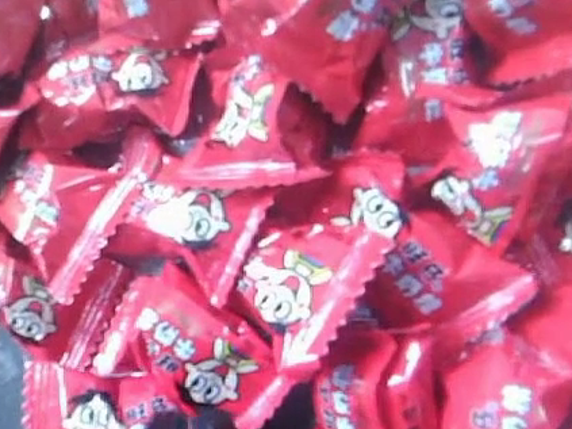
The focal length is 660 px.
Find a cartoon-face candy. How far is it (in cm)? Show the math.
Position in the image: (210, 389)
Endpoints: (195, 403), (232, 352)
Size in pixels = sqrt((232 - 195)^2 + (403 - 352)^2) = 63 px
Actual size ≈ 1.2 cm
Distance from the camera = focal length * actual size / size in pixels = 660 * 1.2 / 63 = 12.6 cm
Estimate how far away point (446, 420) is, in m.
0.117
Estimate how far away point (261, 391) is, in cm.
12.4
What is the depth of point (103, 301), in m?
0.149
